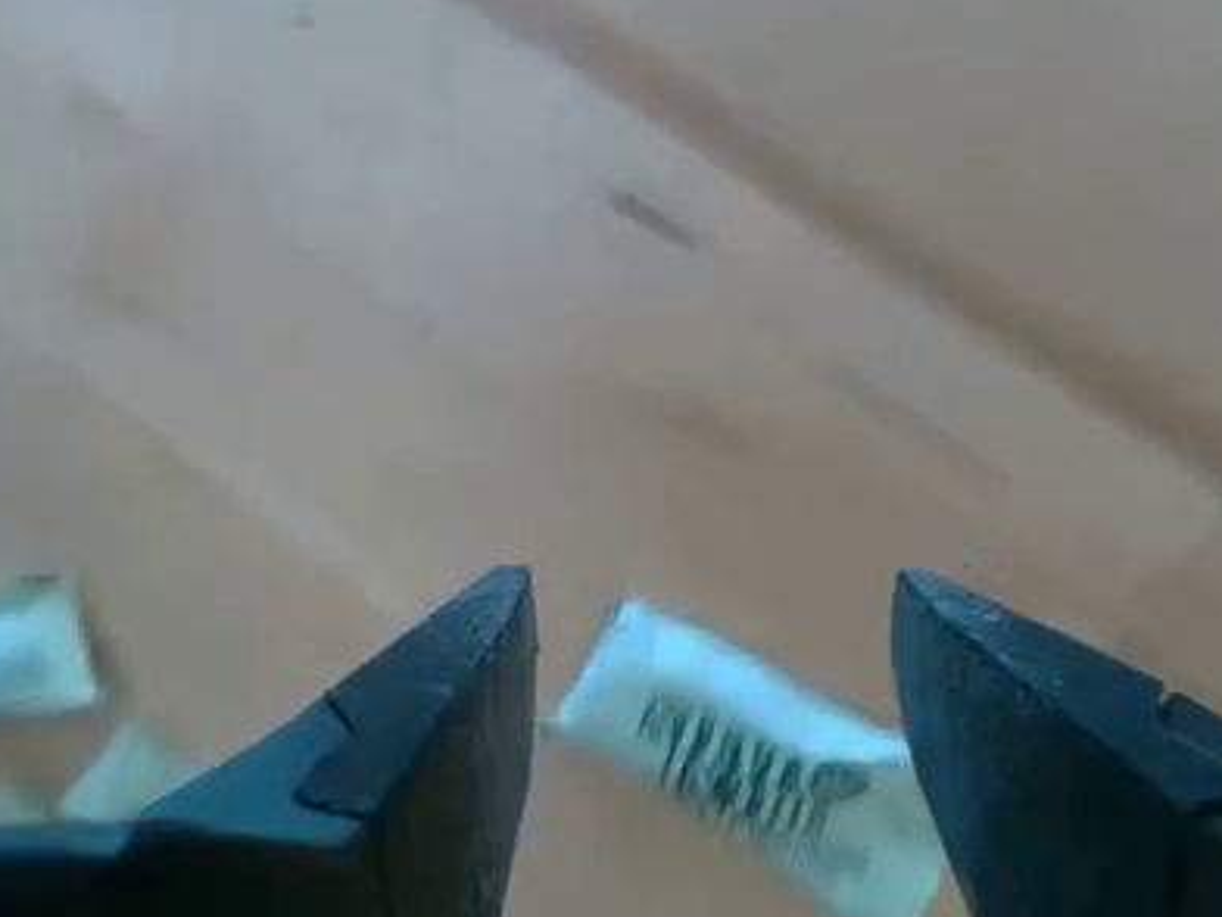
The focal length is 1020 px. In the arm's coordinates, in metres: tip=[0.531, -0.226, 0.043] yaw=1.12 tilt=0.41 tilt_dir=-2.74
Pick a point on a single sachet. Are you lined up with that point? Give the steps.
Single sachet: at (746, 768)
Where the gripper would land: (790, 536)
Offset right in the image ≈ -0.005 m
Offset up in the image ≈ -0.033 m
Image right, in the arm's axes = (cos(yaw), sin(yaw)) = (cos(1.12), sin(1.12)) = (0.436, 0.900)
Image up, in the arm's axes = (-sin(yaw), cos(yaw)) = (-0.900, 0.436)
Move = offset right × image right + offset up × image up = -0.005 × (0.436, 0.900) + (-0.033) × (-0.900, 0.436) = (0.028, -0.019) m
Target = tip + move = (0.531, -0.226) + (0.028, -0.019) = (0.559, -0.245) m
Distance to move = √(0.028² + (-0.019)²) = 0.034 m
Lined up (within 0.02 m)? 0.034 ≥ 0.02, so no
